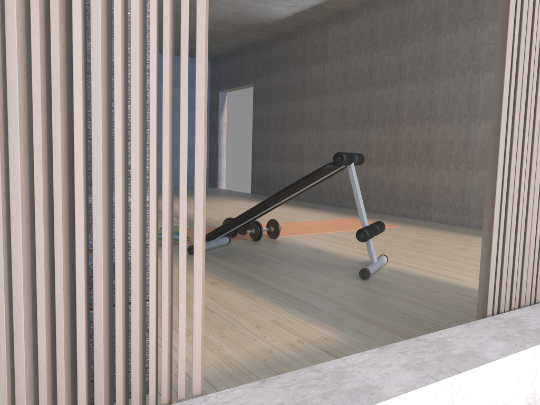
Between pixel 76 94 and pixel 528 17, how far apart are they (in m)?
1.29

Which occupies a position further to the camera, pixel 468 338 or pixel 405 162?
pixel 405 162

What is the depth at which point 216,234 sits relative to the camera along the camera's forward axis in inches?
130

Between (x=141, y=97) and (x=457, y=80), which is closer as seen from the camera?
(x=141, y=97)

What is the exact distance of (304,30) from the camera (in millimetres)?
7394

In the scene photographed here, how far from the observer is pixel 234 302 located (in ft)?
7.45

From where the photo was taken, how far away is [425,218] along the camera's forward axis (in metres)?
5.52

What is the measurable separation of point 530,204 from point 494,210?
0.19 metres

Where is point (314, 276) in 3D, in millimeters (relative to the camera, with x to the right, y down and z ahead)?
(264, 445, 2807)

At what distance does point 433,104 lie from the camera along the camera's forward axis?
5382 millimetres

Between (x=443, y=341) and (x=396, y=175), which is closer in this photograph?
(x=443, y=341)

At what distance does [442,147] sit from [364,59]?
178 cm

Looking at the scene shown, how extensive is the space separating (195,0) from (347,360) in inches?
243

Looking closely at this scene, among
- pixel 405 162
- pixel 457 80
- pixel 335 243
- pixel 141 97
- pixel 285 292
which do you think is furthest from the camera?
pixel 405 162

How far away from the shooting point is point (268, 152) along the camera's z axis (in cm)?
837

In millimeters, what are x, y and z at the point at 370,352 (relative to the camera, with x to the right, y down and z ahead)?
(236, 349, 1091)

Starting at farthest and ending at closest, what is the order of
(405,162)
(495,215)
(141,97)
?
(405,162), (495,215), (141,97)

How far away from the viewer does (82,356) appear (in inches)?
30.2

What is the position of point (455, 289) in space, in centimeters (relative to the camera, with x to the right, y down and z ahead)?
(104, 48, 261)

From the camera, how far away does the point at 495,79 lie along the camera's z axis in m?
1.38

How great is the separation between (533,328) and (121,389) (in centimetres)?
108

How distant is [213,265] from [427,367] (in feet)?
6.97

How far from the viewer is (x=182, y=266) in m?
0.85
